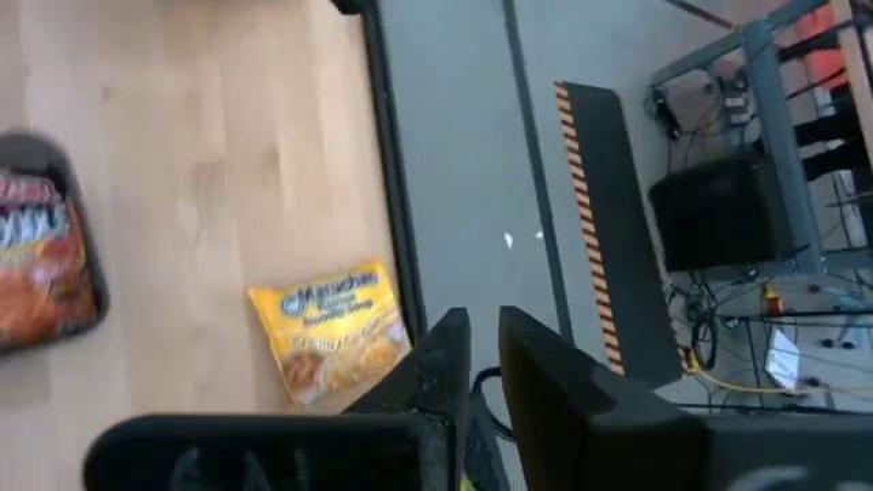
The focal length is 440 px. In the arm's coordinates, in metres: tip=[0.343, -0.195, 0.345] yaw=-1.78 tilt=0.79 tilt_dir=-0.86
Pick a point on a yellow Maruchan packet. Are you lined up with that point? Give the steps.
Yellow Maruchan packet: pixel (332, 321)
Where the gripper would land if lowered straight down: (247, 347)
Gap right in the image ≈ 0.066 m
Gap up in the image ≈ 0.024 m
Image right, in the arm's axes = (cos(yaw), sin(yaw)) = (cos(-1.78), sin(-1.78)) = (-0.208, -0.978)
Image up, in the arm's axes = (-sin(yaw), cos(yaw)) = (0.978, -0.208)
Move = gap right · image right + gap up · image up = 0.066 · (-0.208, -0.978) + 0.024 · (0.978, -0.208) = (0.010, -0.070) m
Target = tip + move = (0.343, -0.195) + (0.010, -0.070) = (0.353, -0.265) m
Distance to move = √(0.010² + (-0.070)²) = 0.071 m
Lined up (within 0.02 m)? 0.071 ≥ 0.02, so no
